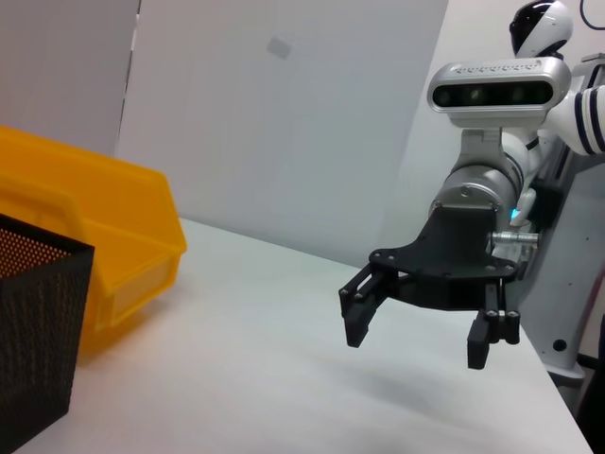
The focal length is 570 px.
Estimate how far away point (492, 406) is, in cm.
50.2
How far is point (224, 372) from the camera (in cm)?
44.6
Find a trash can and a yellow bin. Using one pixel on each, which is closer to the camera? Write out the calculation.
Trash can: at (44, 265), depth ≈ 28.9 cm
Yellow bin: at (106, 202), depth ≈ 51.8 cm
Depths: 28.9 < 51.8
Answer: trash can
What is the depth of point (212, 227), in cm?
81.9
